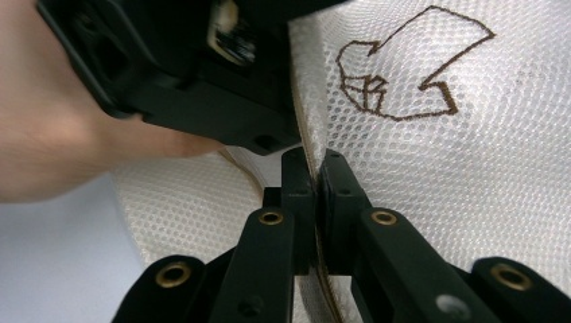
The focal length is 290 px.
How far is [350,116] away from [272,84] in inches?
2.58

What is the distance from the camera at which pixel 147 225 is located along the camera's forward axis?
168 millimetres

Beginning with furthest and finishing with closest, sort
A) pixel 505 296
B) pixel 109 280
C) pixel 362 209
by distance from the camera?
1. pixel 109 280
2. pixel 362 209
3. pixel 505 296

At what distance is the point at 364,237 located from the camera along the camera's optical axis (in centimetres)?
6.9

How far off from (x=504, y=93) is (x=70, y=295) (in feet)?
0.865

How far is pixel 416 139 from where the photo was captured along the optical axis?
0.467ft

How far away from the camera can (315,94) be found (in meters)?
0.098

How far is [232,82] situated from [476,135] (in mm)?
130

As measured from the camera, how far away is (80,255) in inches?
6.83

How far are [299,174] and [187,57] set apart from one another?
44 mm

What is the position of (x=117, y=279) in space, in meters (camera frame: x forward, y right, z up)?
(0.168, -0.097, -0.068)

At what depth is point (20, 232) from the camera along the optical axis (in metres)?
0.179

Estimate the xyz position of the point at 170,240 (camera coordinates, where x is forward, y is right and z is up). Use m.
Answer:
(0.164, -0.064, -0.044)

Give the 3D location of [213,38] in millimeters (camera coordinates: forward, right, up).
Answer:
(80, -20, 34)

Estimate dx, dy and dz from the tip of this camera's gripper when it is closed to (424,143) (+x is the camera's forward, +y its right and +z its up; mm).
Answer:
(29, 59, 15)

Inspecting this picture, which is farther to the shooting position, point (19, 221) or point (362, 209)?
point (19, 221)

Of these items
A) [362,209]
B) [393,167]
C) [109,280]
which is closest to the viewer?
[362,209]

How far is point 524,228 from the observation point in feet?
0.446

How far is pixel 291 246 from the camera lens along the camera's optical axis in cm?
6.2

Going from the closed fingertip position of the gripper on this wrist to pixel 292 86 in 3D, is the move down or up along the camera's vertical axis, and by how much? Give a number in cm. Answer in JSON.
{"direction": "up", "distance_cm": 3.3}

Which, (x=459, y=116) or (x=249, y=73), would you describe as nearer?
(x=249, y=73)

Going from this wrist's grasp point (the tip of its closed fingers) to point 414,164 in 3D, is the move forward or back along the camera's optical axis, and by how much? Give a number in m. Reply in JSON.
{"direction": "forward", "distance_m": 0.025}

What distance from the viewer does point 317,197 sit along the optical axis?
3.49 inches

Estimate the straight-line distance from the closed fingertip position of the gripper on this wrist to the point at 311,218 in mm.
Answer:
35

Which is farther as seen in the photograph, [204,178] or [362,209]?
[204,178]

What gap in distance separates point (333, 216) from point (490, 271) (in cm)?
3.5
